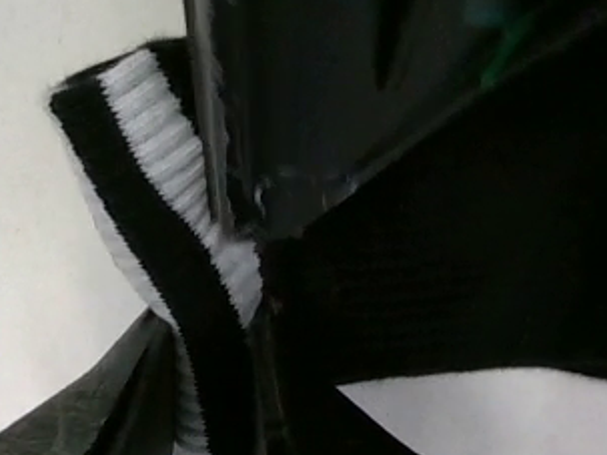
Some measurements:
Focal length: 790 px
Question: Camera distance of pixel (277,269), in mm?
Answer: 141 mm

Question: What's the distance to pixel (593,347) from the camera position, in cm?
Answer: 15.6 cm

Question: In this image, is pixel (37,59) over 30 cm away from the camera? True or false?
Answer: False

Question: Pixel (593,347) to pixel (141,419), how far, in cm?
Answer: 9.3 cm

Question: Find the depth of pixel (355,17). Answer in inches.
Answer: 3.3 in

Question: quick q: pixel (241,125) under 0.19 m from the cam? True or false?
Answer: True

